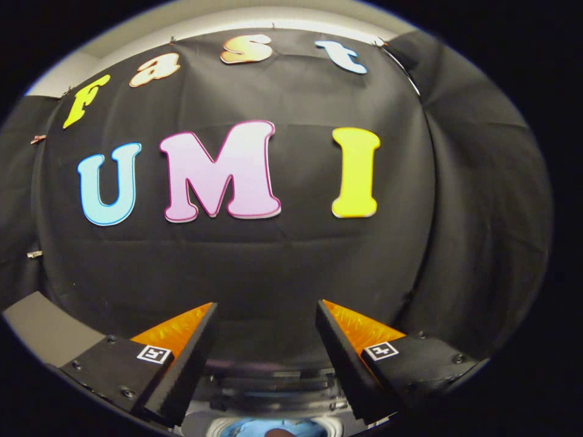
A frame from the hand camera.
Is the point at <146, 315> less than 100 cm from the camera? Answer yes or no.
Answer: Yes.
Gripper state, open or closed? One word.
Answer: Open
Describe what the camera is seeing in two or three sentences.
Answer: A fisheye view shows a black cloth backdrop with colorful cutout letters reading "Fast" on top and "UMI" below. Two gripper fingers with orange parts and small black-and-white markers reach in from the bottom. Nothing is held between them.
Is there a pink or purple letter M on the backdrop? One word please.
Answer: Yes
Report the depth value at the black cloth wall near <251, 261>. (Unit: cm) A rough figure will do. Answer in a sentence.
Answer: I'd say 60 cm.
